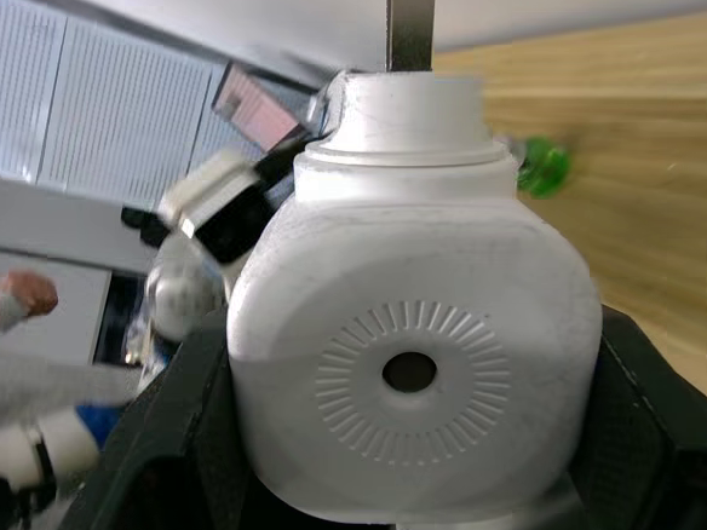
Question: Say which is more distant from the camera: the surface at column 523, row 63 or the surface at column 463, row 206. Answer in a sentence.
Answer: In this photo, of the surface at column 523, row 63 and the surface at column 463, row 206, the more distant one is the surface at column 523, row 63.

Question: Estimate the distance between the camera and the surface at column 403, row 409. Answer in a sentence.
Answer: Along the camera's viewing axis, the surface at column 403, row 409 is 7.5 cm out.

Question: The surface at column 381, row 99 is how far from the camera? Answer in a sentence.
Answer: The surface at column 381, row 99 is at a depth of 6.9 cm.

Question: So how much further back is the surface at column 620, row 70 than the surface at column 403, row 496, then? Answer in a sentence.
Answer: Along the optical axis, the surface at column 620, row 70 lies beyond the surface at column 403, row 496 by 26.2 cm.

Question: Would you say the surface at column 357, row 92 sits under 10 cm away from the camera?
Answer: Yep.

